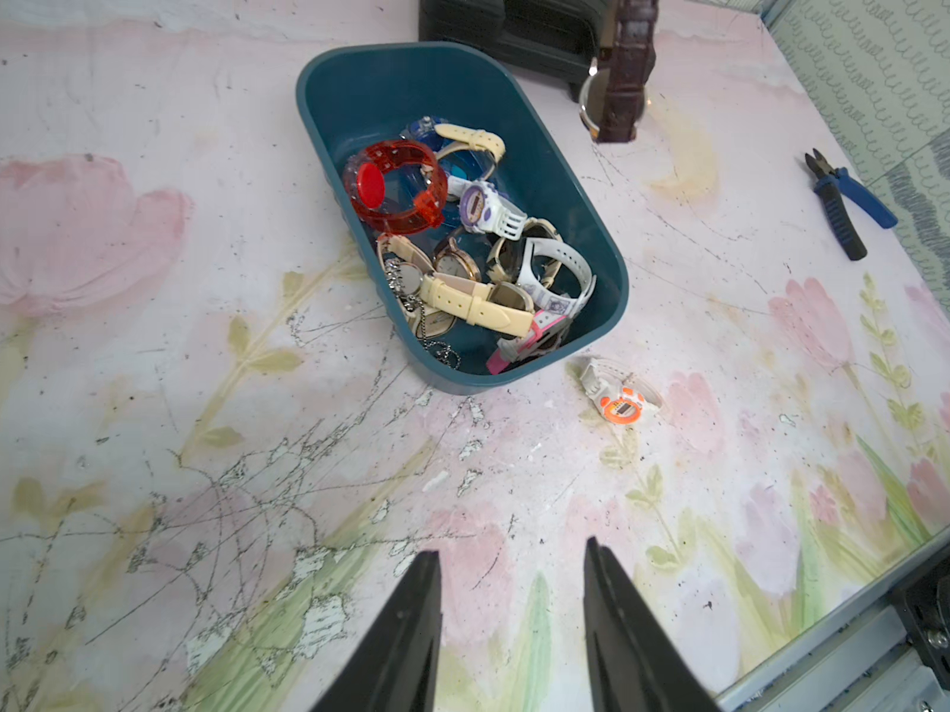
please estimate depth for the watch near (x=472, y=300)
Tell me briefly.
It's roughly 23.9 cm from the lens.
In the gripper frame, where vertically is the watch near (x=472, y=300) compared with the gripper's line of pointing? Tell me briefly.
I'd say 0.3 cm up.
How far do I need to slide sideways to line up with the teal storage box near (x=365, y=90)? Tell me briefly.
Approximately 10.9 cm left.
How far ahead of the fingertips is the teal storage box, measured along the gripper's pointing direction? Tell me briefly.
28.1 cm in the pointing direction.
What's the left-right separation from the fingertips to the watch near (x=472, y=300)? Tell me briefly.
Probably 2.5 cm left.
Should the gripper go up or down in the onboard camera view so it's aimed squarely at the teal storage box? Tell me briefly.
Needs to go up.
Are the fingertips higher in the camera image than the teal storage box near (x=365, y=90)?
No.
